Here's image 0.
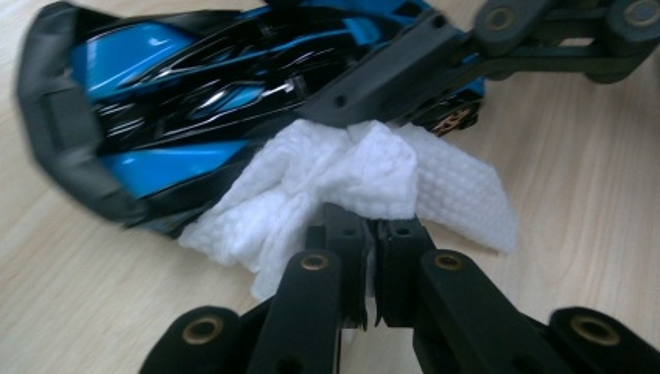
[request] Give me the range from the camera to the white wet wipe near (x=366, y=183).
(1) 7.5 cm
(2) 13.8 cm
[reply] 1
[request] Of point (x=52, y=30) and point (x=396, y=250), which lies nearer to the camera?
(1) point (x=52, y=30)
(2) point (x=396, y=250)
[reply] 2
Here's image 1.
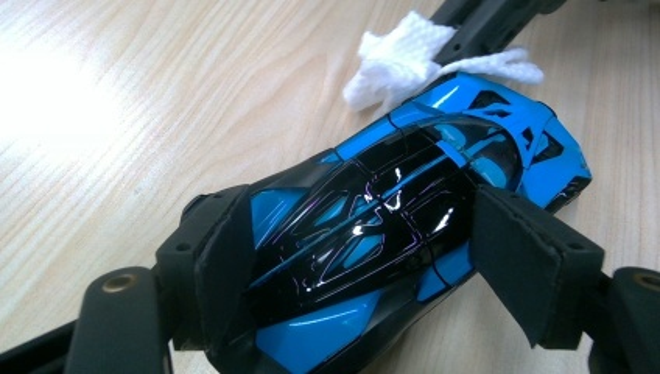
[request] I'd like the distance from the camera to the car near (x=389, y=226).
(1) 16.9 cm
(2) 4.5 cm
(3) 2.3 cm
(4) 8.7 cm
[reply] 4
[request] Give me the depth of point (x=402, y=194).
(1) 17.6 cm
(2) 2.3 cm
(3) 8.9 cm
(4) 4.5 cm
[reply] 3
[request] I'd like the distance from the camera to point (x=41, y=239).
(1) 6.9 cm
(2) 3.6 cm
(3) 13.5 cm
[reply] 3
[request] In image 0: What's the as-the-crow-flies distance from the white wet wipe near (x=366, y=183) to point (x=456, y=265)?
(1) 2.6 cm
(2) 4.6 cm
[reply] 1
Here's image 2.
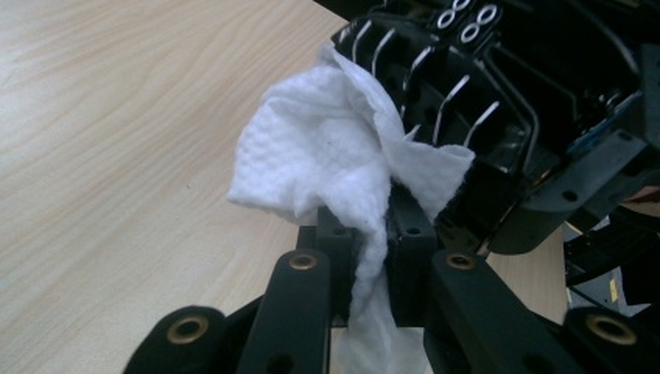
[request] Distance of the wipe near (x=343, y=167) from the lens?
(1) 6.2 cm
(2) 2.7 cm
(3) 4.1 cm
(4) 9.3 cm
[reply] 4
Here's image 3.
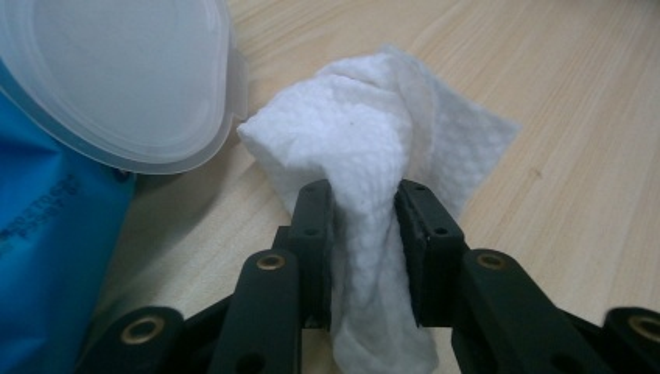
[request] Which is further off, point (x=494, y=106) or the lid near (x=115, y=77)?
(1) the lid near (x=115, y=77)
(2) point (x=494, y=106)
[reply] 2
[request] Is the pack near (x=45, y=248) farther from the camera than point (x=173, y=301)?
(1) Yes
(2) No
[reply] 2
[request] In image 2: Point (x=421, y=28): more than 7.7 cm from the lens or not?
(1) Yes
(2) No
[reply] 1
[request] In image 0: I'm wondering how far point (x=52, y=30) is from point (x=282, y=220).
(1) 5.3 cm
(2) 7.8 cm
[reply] 2
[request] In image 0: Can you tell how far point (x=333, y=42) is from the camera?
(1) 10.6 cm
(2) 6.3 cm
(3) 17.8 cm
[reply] 1
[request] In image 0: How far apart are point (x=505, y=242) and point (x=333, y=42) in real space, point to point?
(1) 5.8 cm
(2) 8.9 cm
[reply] 2
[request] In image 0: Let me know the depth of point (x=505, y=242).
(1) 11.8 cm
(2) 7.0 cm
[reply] 1
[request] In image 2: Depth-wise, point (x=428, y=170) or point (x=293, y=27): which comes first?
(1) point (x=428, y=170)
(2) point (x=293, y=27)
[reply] 1
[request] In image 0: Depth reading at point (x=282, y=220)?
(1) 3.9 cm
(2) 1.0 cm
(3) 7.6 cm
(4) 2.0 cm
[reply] 3
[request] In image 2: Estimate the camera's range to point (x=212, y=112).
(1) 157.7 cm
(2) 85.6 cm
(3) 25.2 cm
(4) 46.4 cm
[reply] 3
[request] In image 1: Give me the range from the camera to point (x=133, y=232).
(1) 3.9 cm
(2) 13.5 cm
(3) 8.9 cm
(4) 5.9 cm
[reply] 2
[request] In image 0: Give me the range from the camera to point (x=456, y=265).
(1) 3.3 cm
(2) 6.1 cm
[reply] 2
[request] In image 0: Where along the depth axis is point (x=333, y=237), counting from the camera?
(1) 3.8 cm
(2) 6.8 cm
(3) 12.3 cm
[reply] 2
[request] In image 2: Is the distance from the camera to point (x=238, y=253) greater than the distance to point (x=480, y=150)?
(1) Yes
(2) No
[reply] 1
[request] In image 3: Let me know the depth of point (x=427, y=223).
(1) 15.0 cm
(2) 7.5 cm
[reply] 2
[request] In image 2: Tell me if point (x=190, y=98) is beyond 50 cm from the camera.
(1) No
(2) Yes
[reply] 1
